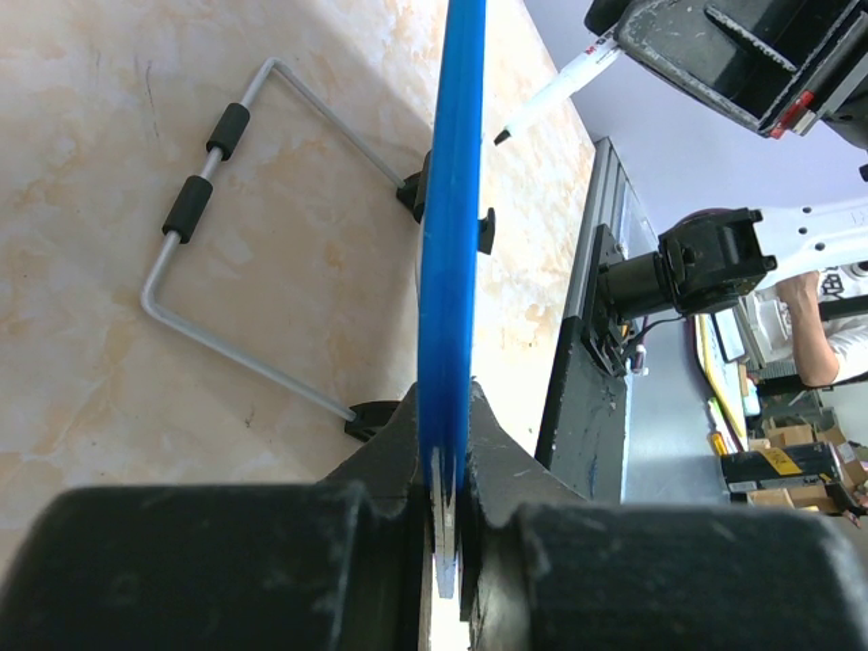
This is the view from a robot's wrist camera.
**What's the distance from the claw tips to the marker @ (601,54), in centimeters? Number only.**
14.2

